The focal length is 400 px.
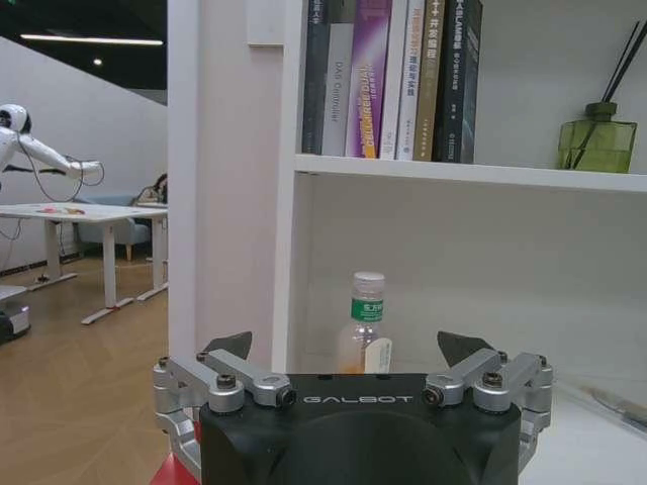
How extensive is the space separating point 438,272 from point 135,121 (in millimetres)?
5163

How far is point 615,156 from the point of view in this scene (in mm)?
587

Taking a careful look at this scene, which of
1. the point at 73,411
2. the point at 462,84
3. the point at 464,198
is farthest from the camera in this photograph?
the point at 73,411

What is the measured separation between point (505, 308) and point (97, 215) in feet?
9.64

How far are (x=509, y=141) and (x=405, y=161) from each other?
0.30 metres

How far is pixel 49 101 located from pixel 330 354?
4.65 meters

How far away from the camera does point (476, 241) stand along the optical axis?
66.3 cm

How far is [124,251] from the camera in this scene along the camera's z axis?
16.070ft

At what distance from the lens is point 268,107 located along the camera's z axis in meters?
0.66

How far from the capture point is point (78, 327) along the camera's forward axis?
2.62 m

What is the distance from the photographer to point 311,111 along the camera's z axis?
47.7 cm

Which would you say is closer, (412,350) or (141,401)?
(412,350)

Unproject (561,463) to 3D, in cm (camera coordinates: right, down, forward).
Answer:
(27.5, 24.9, 46.0)

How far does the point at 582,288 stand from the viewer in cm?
66.2

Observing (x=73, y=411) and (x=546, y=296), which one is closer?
(x=546, y=296)

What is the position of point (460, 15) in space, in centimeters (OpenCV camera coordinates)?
(15.2, -26.3, 44.5)

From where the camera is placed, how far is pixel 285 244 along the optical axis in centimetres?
44.6

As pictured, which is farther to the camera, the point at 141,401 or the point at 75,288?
the point at 75,288

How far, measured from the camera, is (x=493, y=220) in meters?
0.66

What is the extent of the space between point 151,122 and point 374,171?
5368mm

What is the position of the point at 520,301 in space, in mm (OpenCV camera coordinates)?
(330, 89, 673)

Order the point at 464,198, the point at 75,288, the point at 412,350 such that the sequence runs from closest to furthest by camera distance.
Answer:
the point at 464,198
the point at 412,350
the point at 75,288

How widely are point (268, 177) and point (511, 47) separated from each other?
0.43m
